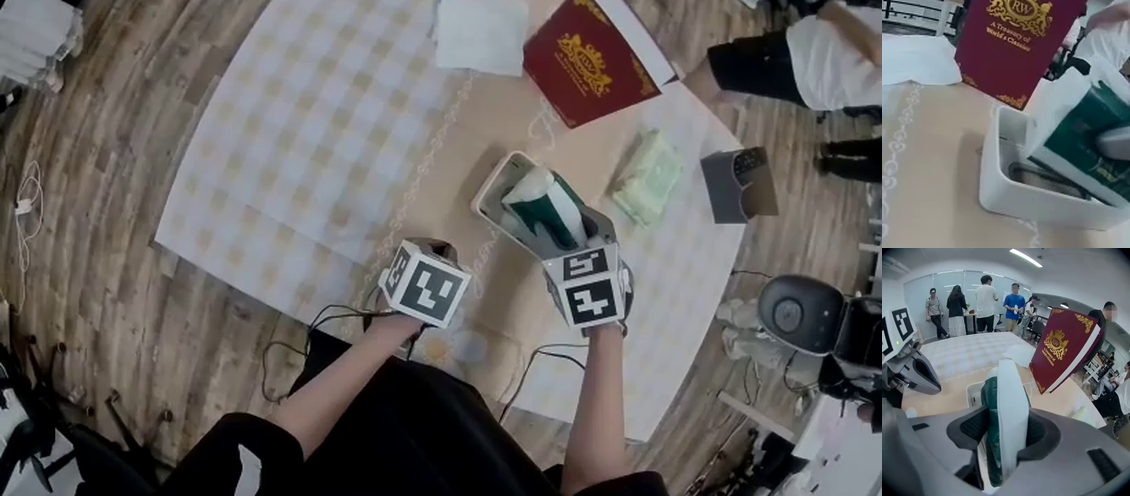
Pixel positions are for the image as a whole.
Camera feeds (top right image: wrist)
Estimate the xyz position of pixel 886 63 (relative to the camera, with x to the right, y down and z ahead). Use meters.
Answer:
(-0.215, -0.122, 0.307)

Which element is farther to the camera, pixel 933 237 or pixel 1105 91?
pixel 1105 91

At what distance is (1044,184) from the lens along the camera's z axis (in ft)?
0.797

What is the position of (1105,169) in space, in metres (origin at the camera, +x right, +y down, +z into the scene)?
(0.101, 0.042, 0.169)

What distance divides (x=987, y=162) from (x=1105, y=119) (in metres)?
0.119

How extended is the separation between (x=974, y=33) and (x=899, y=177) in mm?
280

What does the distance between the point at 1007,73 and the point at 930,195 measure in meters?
0.264

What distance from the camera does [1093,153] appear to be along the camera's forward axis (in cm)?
16.5

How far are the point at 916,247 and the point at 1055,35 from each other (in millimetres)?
348

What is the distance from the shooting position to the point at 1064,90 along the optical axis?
0.531ft

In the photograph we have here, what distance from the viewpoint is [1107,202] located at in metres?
0.190

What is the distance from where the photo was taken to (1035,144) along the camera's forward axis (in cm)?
17.0

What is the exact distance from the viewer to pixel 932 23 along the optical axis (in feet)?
9.859

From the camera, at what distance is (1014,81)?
14.13 inches

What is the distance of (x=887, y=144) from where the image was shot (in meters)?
0.190

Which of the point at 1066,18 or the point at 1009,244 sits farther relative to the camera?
the point at 1066,18

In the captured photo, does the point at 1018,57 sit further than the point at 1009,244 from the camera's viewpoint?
Yes
